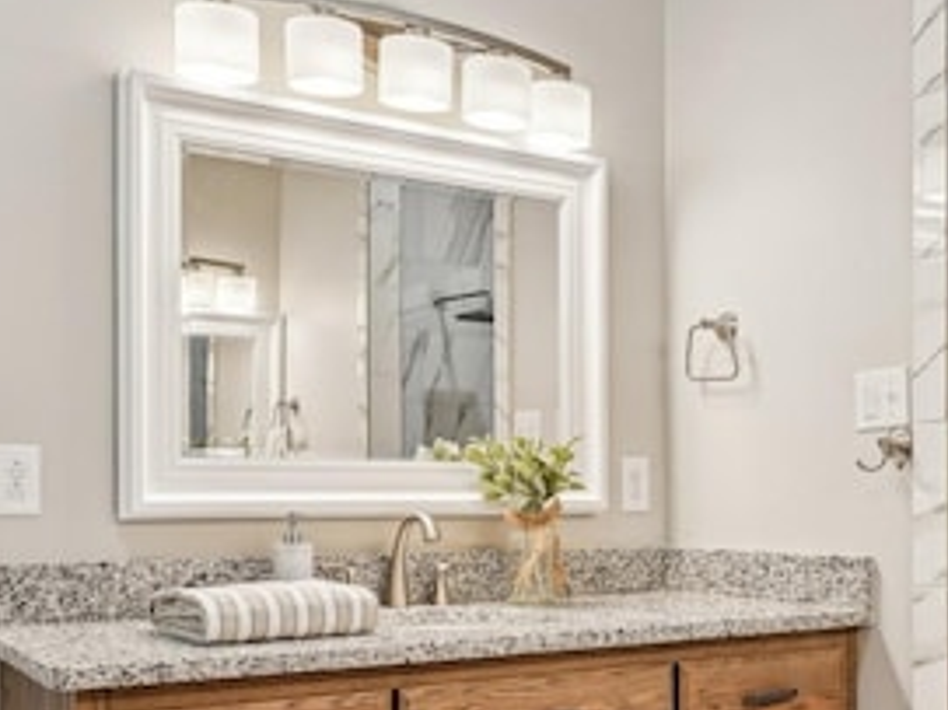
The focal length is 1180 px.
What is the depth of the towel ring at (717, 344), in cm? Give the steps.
Edges: (719, 313), (719, 384)
Physical span ≈ 16.0 cm
Apparent span = 384 − 313 = 71 px
Depth = focal length × physical span ÷ apparent span = 1180 × 16.0 ÷ 71 = 265.9 cm
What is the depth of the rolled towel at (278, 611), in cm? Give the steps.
Edges: (152, 620), (378, 603)
Physical span ≈ 35.6 cm
Apparent span = √((378 − 152)² + (620 − 603)²) = 227 px
Depth = focal length × physical span ÷ apparent span = 1180 × 35.6 ÷ 227 = 185.1 cm
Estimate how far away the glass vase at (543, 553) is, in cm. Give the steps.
Edges: (536, 507), (541, 605)
Physical span ≈ 20.4 cm
Apparent span = √((541 − 536)² + (605 − 507)²) = 98 px
Depth = focal length × physical span ÷ apparent span = 1180 × 20.4 ÷ 98 = 245.6 cm
